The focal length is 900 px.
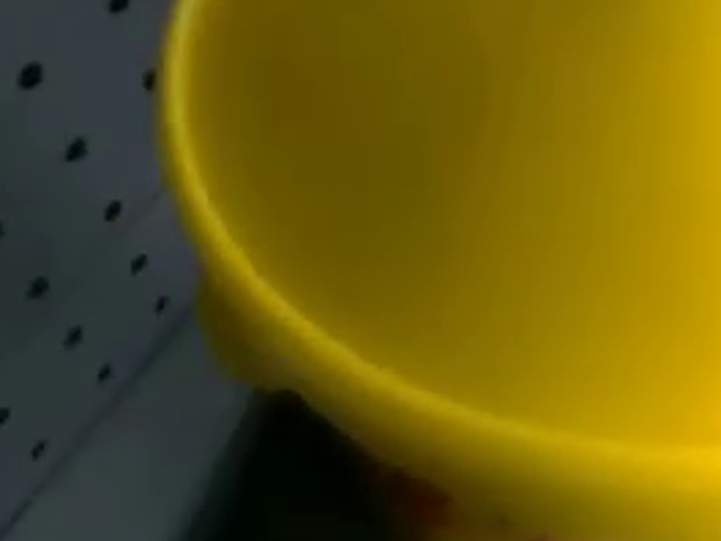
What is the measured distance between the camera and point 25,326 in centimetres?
25.2

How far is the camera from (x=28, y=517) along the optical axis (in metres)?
0.283

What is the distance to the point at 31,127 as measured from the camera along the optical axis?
0.724 ft

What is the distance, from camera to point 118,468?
285 mm

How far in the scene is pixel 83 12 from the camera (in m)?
0.217

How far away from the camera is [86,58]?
0.225m

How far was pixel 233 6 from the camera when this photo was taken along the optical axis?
67 mm

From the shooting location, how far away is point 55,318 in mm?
260
